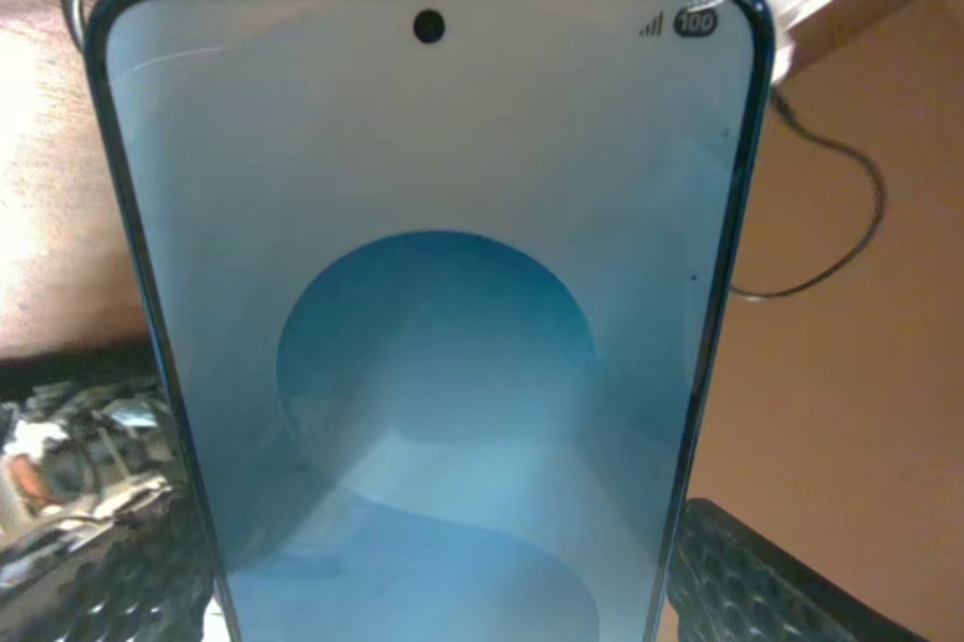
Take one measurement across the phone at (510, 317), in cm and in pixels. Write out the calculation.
True size ≈ 7.5 cm
Edge pixels: (150, 317), (721, 317)
Apparent size = 721 - 150 = 571 px
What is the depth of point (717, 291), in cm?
7.5
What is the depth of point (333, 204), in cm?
7.1
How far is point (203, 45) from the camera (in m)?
0.064
